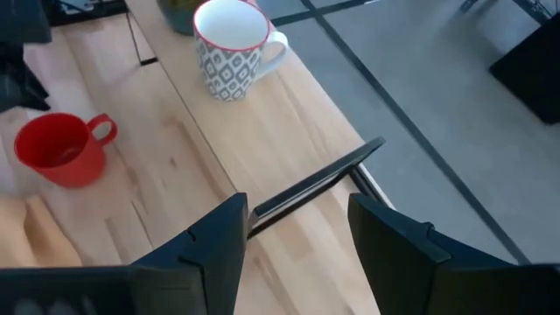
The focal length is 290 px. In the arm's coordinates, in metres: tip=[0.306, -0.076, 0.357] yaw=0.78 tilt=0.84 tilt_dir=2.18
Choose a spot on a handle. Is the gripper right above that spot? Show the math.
Handle: pixel (101, 118)
Going straight down, the gripper lands at: (242, 275)
Gap right in the image ≈ -0.234 m
Gap up in the image ≈ 0.217 m
Image right, in the arm's axes = (cos(yaw), sin(yaw)) = (cos(0.78), sin(0.78)) = (0.711, 0.703)
Image up, in the arm's axes = (-sin(yaw), cos(yaw)) = (-0.703, 0.711)
Move = gap right × image right + gap up × image up = -0.234 × (0.711, 0.703) + 0.217 × (-0.703, 0.711) = (-0.319, -0.010) m
New position = tip + move = (0.306, -0.076) + (-0.319, -0.010) = (-0.013, -0.086) m
Distance to move = √((-0.319)² + (-0.010)²) = 0.319 m
Lined up (within 0.02 m)? 0.319 ≥ 0.02, so no
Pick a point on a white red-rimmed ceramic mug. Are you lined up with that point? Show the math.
White red-rimmed ceramic mug: pixel (234, 35)
Going straight down, the gripper lands at: (242, 275)
Gap right in the image ≈ -0.039 m
Gap up in the image ≈ 0.225 m
Image right, in the arm's axes = (cos(yaw), sin(yaw)) = (cos(0.78), sin(0.78)) = (0.711, 0.703)
Image up, in the arm's axes = (-sin(yaw), cos(yaw)) = (-0.703, 0.711)
Move = gap right × image right + gap up × image up = -0.039 × (0.711, 0.703) + 0.225 × (-0.703, 0.711) = (-0.186, 0.133) m
New position = tip + move = (0.306, -0.076) + (-0.186, 0.133) = (0.120, 0.057) m
Distance to move = √((-0.186)² + 0.133²) = 0.229 m
Lined up (within 0.02 m)? 0.229 ≥ 0.02, so no
